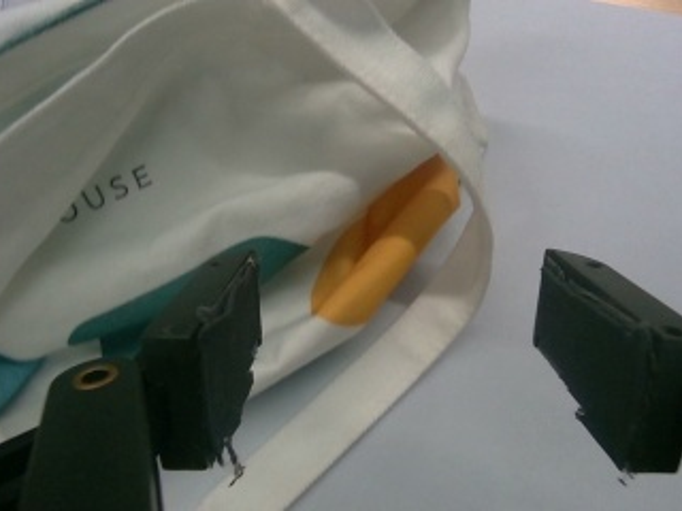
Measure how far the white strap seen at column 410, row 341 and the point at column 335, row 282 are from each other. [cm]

3.9cm.

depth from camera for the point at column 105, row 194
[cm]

17.8cm.

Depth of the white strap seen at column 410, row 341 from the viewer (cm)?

18.9cm.

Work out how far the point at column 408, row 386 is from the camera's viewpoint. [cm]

18.1cm.

